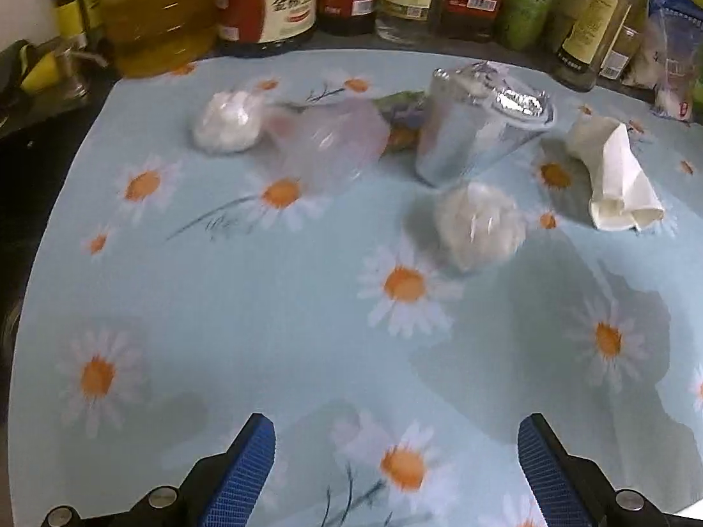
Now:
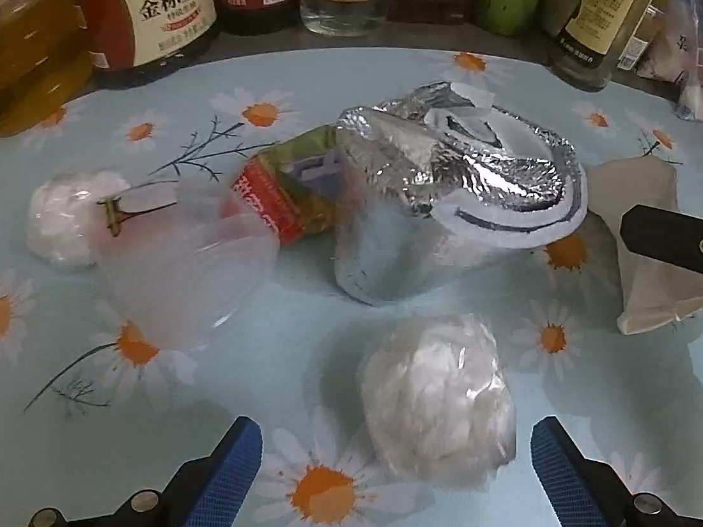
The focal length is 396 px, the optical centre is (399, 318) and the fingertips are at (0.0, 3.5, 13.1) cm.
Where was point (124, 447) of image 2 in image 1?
[262, 255]
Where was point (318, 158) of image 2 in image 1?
[404, 106]
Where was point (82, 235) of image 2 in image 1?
[252, 123]
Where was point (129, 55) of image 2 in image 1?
[257, 34]
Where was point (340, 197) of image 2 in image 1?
[421, 123]
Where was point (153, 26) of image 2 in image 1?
[279, 16]
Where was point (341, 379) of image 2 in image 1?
[418, 220]
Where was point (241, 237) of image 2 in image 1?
[374, 122]
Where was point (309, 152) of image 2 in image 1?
[398, 103]
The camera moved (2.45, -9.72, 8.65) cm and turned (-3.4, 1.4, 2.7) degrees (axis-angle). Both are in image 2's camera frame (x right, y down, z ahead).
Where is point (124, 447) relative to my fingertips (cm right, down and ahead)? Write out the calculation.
Match in image 1: (262, 255)
Lens distortion: too large to triangulate
Estimated depth ≈ 12.4 cm
Right of the camera ≈ -11.0 cm
Down from the camera ≈ 5.2 cm
From the fingertips = (right, down, depth) - fingertips = (-11.0, 5.2, 12.4) - (0.0, 3.5, 13.1) = (-11.0, 1.7, -0.7) cm
If I closed now, would that point be between the fingertips? no
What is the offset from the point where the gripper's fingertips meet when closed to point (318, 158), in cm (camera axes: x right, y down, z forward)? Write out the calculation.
Match in image 1: (404, 106)
Lens distortion: too large to triangulate
Estimated depth ≈ 15.7 cm
Right of the camera ≈ -3.5 cm
Down from the camera ≈ -6.9 cm
From the fingertips = (right, down, depth) - fingertips = (-3.5, -6.9, 15.7) - (0.0, 3.5, 13.1) = (-3.5, -10.4, 2.6) cm
If I closed now, would that point be between the fingertips? no
